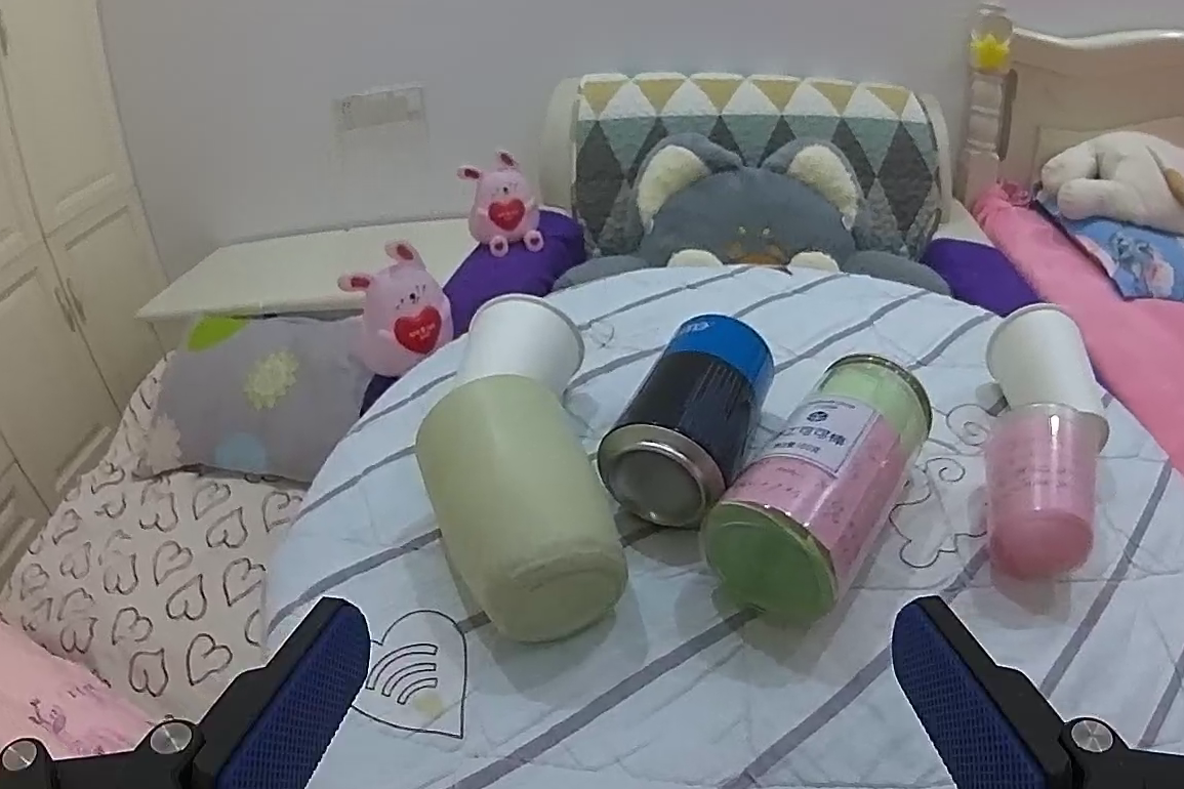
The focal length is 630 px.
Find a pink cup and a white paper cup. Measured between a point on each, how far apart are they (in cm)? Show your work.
Pink cup: at (1043, 488), depth ~ 23.4 cm
White paper cup: at (521, 343), depth ~ 33.4 cm
Difference across the image ~ 25.1 cm
Depth difference = 33.4 - 23.4 = 10.0 cm
Total distance = sqrt(difference across the image**2 + depth difference**2) = sqrt(25.1**2 + 10.0**2) = 27.0 cm
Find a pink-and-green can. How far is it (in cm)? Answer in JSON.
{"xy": [810, 499], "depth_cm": 23.0}
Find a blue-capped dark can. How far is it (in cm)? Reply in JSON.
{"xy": [688, 421], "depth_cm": 27.7}
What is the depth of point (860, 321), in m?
0.448
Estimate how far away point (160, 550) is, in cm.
83.7
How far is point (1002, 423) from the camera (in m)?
0.278
